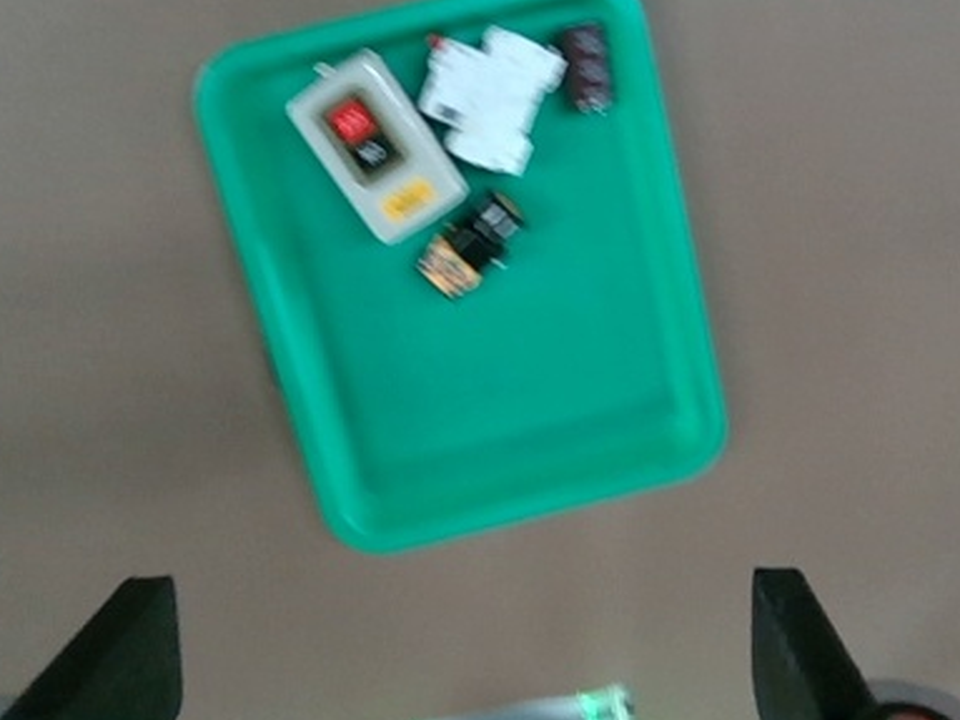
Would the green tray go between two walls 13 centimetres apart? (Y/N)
N.
